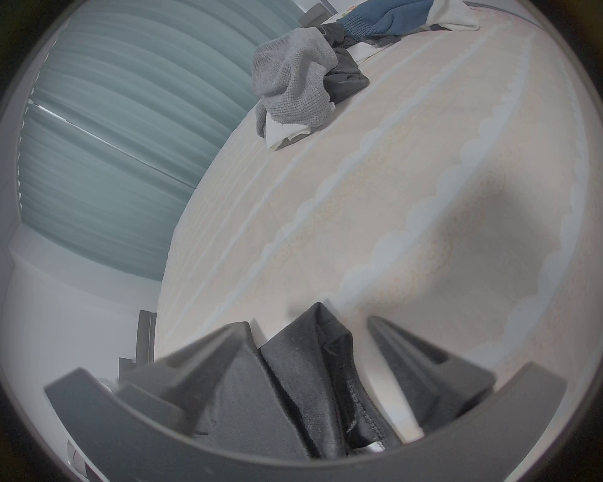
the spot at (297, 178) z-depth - 17.2cm
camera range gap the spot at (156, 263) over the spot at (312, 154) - 149.7cm
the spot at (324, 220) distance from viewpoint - 12.8cm
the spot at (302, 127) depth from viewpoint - 17.9cm
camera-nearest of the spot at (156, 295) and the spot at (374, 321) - the spot at (374, 321)
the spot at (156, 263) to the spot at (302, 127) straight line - 244.0cm
